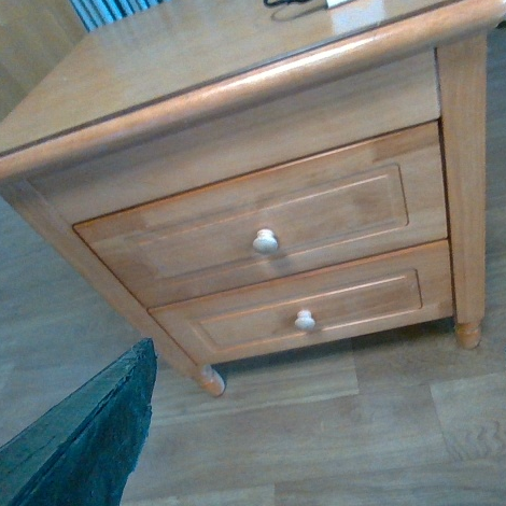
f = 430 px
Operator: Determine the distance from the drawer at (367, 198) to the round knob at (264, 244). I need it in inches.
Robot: 4
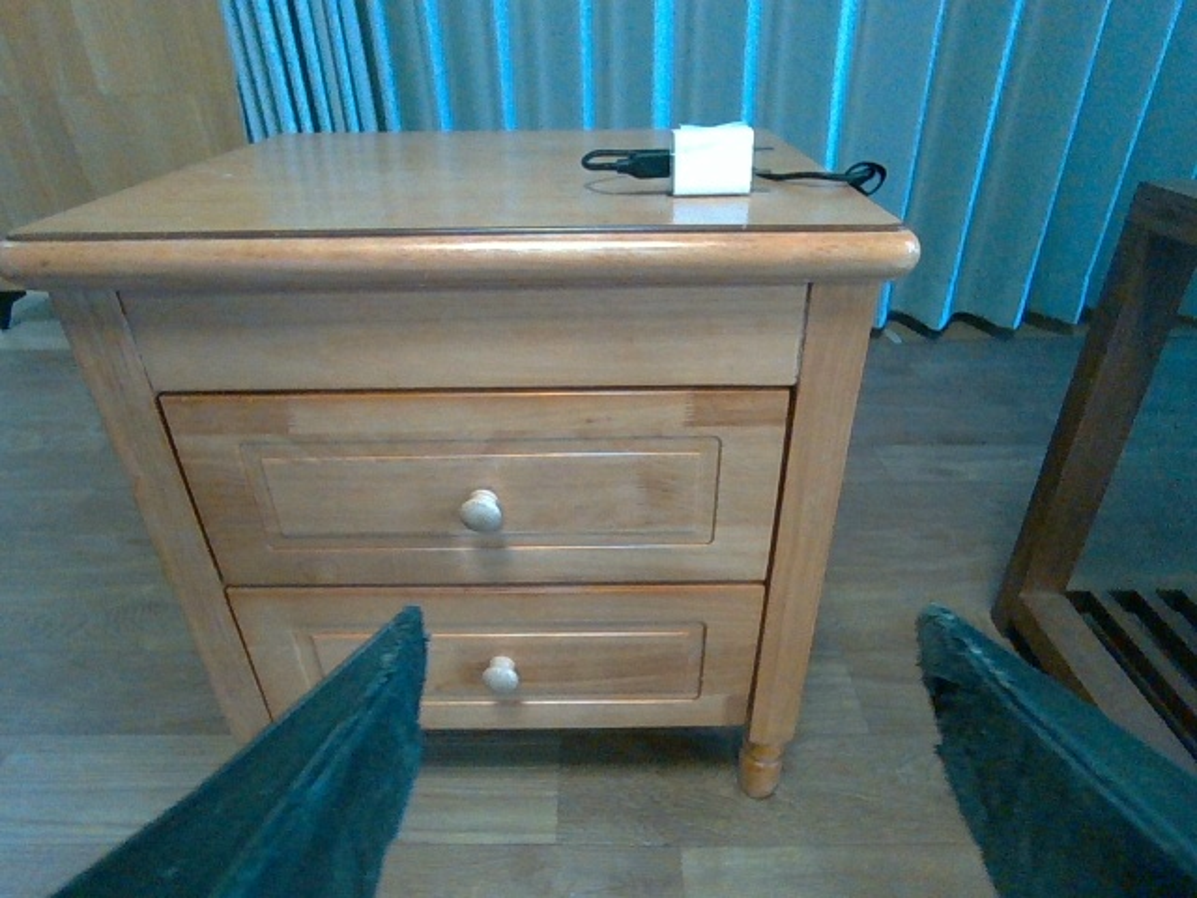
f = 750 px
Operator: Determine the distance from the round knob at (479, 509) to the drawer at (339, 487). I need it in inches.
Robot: 4
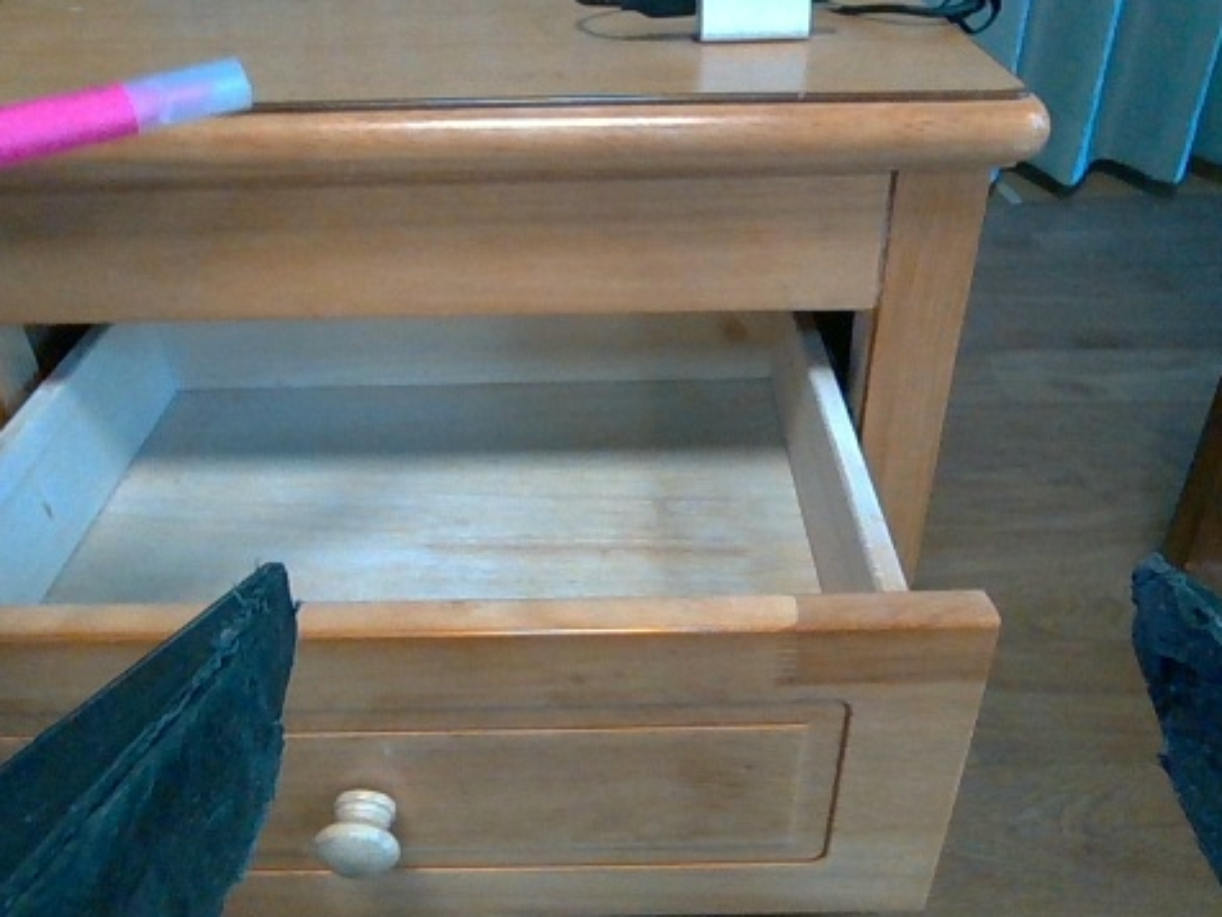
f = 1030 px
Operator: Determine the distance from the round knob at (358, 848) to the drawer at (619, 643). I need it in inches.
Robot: 4
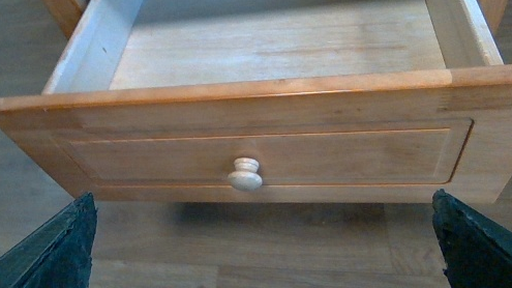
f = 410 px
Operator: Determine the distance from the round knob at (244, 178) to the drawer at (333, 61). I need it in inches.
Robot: 7
